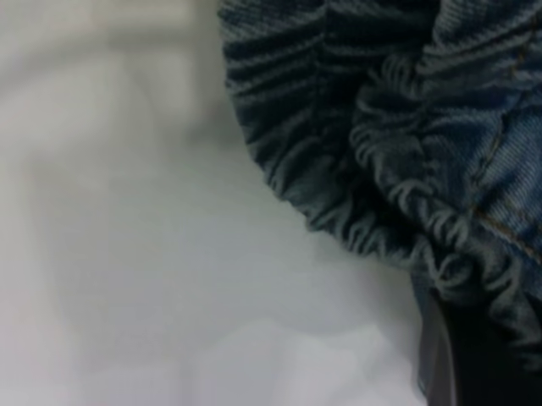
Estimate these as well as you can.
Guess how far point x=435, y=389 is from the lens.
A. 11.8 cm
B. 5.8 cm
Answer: A
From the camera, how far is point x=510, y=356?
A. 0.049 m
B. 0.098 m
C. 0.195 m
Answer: B
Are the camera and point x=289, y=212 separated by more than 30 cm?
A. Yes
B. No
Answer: B
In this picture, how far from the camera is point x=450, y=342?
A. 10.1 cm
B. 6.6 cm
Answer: A
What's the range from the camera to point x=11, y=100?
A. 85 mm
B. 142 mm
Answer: B
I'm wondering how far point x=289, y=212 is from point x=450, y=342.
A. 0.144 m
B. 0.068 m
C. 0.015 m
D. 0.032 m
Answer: B
